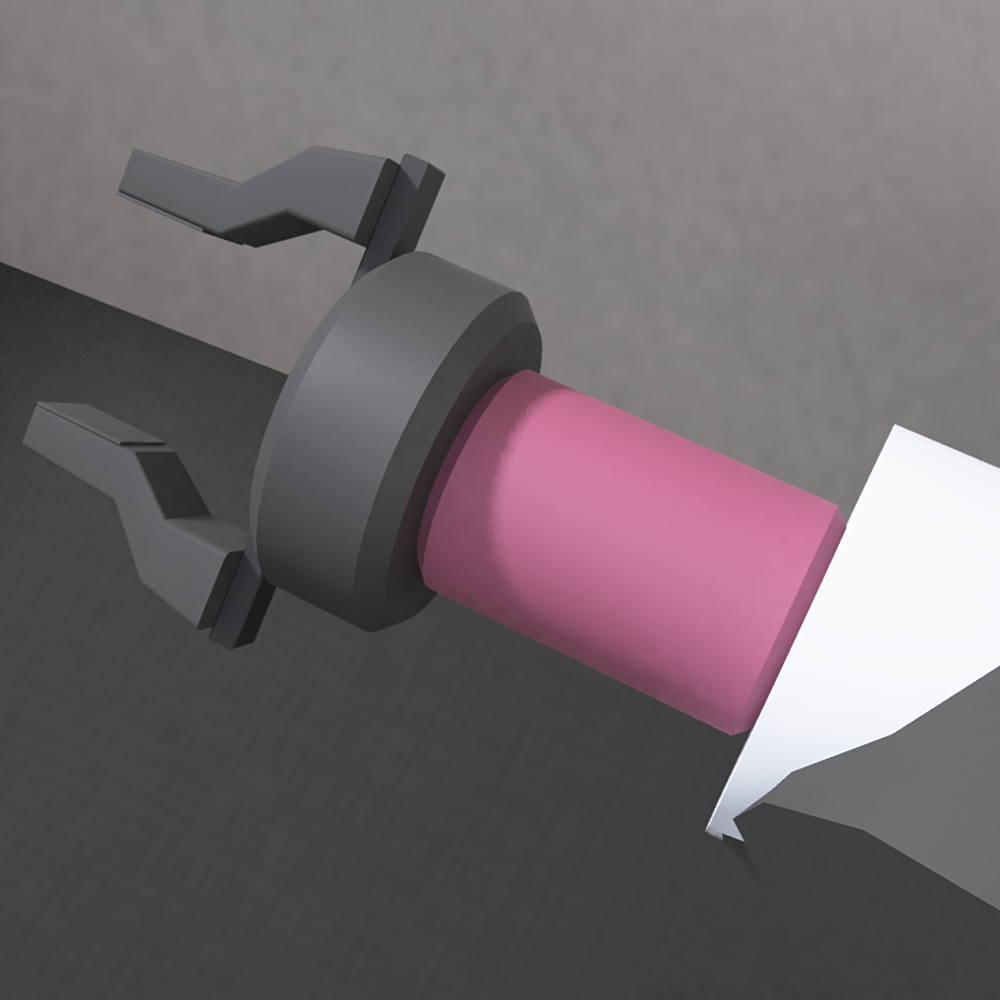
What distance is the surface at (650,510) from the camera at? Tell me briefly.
The camera is 24.6 cm from the surface at (650,510).
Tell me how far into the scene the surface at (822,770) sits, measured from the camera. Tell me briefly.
22.1 cm, roughly.
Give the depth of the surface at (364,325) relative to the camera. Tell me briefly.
Approximately 24.9 cm.
